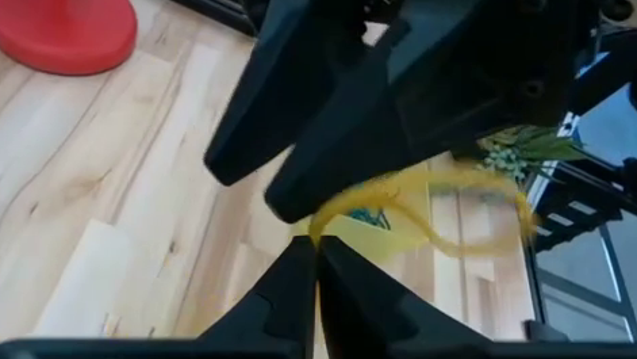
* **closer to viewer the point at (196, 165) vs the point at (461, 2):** the point at (461, 2)
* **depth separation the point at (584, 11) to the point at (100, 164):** 288 millimeters
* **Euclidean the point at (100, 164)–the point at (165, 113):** 95 millimeters
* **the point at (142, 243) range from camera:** 372 millimeters
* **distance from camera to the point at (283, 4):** 129 millimeters
